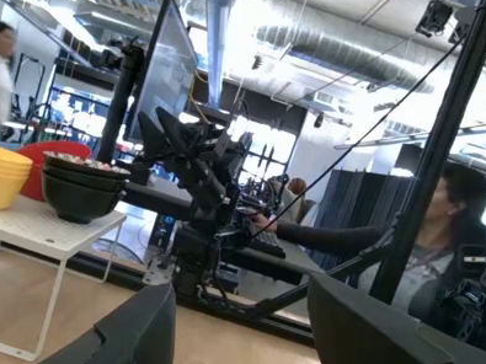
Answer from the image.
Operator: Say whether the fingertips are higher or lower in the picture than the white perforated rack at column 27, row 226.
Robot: lower
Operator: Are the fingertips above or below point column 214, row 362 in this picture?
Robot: above
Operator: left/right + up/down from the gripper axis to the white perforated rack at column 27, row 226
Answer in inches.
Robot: 8.3 to the left and 4.3 down
